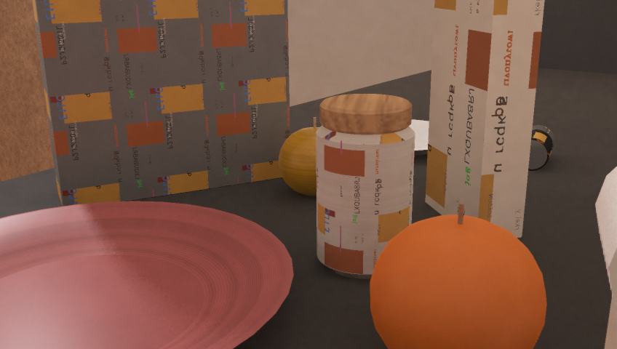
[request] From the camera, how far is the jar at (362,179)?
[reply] 40 cm.
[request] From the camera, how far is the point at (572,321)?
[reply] 37 cm.
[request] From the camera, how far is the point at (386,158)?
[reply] 39 cm.
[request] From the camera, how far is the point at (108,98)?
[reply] 54 cm.
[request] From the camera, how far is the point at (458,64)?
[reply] 48 cm.
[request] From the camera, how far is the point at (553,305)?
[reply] 39 cm.
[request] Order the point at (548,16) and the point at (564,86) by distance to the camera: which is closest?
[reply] The point at (564,86).
